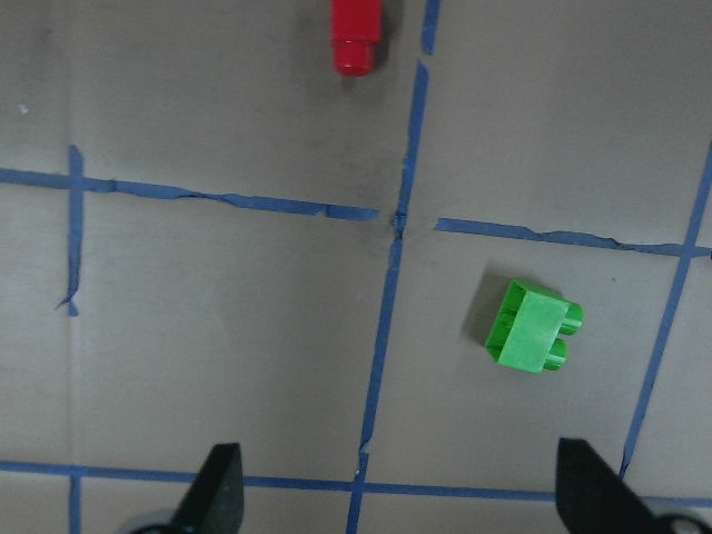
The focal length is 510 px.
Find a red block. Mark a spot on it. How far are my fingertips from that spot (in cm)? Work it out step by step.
Where the fingertips would meet: at (397, 456), depth ≈ 16.0 cm
Red block: at (356, 28), depth ≈ 32.9 cm
Forward = object depth − fingertip depth = 32.9 − 16.0 = 16.9 cm
Right of the fingertips ≈ -1.5 cm
Down from the fingertips ≈ -21.1 cm
Straight-line distance = √(forward² + right² + down²) = √(16.9² + (-1.5)² + (-21.1)²) = 27.1 cm
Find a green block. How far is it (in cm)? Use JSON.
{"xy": [533, 325], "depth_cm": 39.1}
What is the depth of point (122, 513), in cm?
44.2
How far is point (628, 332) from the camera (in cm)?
43.6
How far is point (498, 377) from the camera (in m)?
0.437
